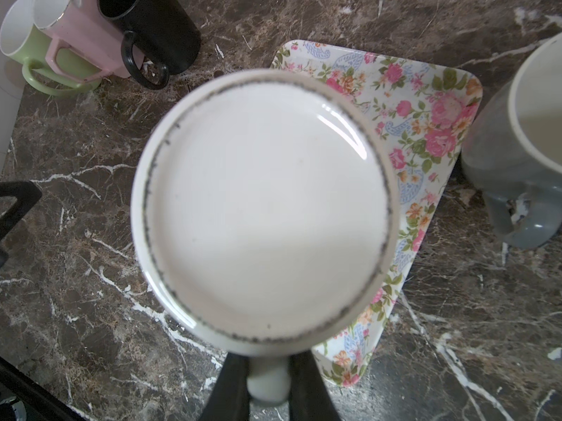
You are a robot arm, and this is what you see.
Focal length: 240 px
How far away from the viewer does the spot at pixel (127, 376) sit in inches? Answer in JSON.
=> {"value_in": 12.1}
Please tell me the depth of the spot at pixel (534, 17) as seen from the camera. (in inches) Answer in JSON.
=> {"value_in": 8.9}
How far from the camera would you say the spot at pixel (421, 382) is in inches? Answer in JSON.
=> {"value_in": 8.5}
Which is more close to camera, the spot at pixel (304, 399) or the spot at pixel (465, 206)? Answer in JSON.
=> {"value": "spot at pixel (304, 399)"}
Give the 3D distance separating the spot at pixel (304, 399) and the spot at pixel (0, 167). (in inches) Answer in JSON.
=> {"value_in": 30.6}
